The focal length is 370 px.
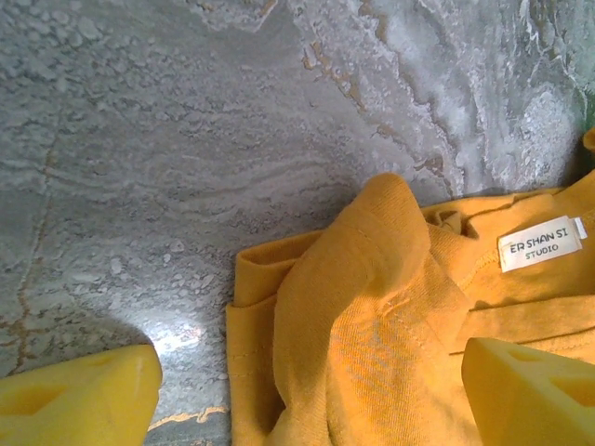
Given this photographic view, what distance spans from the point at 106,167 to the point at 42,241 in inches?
0.75

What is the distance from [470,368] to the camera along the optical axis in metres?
0.09

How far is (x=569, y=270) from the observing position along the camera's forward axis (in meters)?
0.17

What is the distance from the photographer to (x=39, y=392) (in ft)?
0.23

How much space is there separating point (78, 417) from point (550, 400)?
0.08 meters

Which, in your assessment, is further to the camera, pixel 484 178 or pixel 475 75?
pixel 484 178

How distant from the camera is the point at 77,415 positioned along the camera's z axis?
0.06 m

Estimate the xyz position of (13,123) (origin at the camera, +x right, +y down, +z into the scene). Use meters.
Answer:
(-0.051, -0.018, 0.064)

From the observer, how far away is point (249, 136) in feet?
0.29

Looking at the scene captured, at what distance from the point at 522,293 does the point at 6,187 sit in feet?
0.62

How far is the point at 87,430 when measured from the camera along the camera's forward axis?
66 millimetres

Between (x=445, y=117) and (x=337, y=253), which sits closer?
(x=337, y=253)

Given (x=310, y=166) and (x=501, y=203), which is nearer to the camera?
(x=310, y=166)

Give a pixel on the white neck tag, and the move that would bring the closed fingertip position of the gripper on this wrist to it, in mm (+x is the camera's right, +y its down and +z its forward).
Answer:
[541,243], offset (109, -26, 73)

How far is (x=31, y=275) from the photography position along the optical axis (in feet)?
0.24

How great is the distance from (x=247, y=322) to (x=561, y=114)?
174mm

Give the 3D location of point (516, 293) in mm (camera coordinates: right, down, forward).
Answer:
(99, 32, 166)

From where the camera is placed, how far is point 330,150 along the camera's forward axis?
0.338ft
